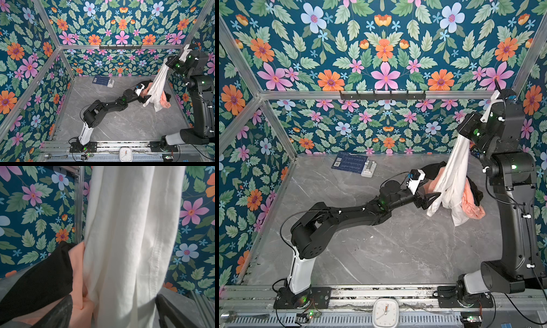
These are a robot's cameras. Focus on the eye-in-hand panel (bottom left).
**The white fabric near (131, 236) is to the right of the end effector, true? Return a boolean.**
True

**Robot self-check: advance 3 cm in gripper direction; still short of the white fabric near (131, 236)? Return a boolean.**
False

